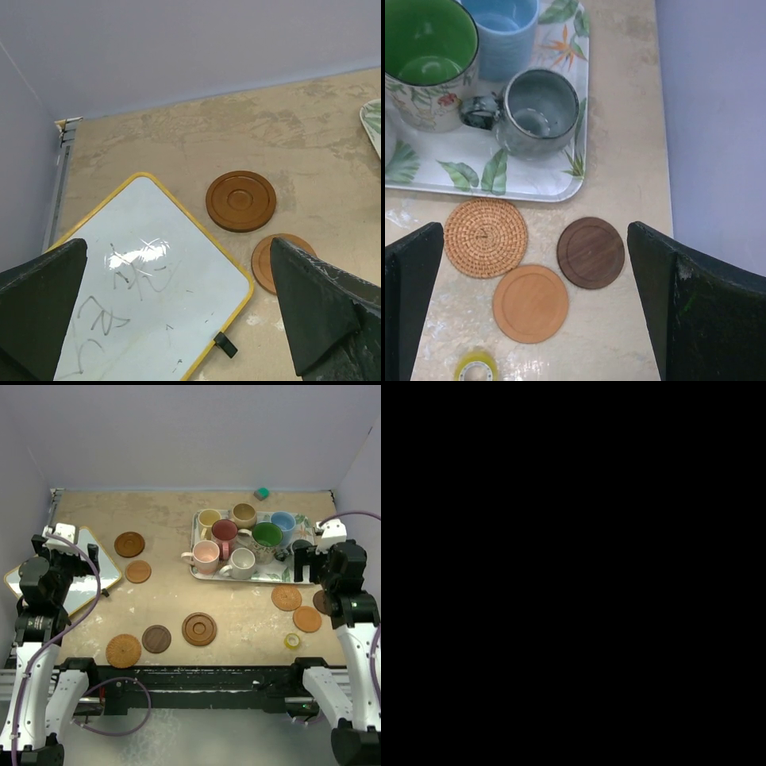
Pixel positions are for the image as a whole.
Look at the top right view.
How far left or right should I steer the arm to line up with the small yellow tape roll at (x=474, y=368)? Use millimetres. left by 68
